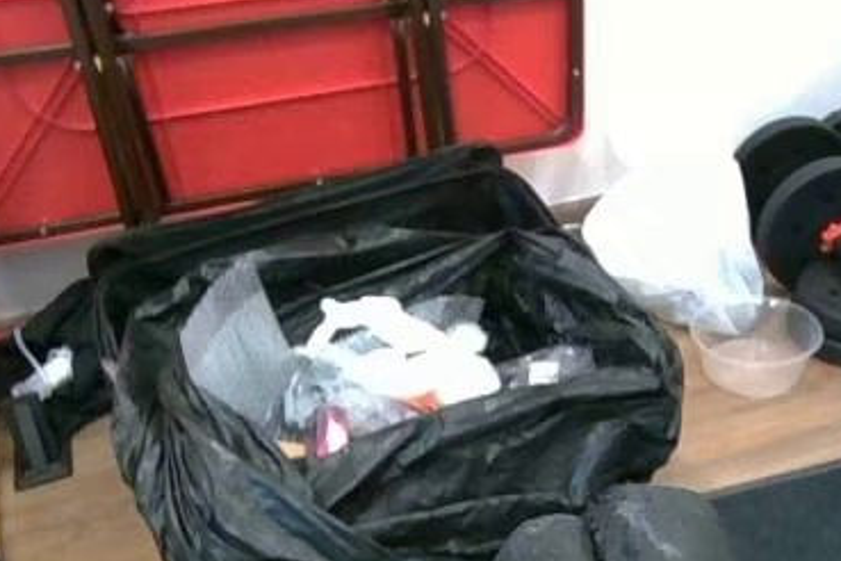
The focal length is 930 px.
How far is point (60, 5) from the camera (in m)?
1.009
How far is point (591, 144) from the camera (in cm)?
144.2
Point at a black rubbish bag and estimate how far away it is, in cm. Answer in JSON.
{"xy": [370, 539], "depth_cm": 72.1}
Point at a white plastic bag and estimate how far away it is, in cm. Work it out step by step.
Location: (668, 226)
Opposite edges: (653, 163), (687, 321)
Span in the image = √((687 - 653)² + (321 - 163)²) = 162 px
Actual span ≈ 22.6 cm
Distance from the camera = focal length × actual span / span in the image = 930 × 22.6 / 162 = 129.7 cm
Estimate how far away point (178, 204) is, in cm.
120.3
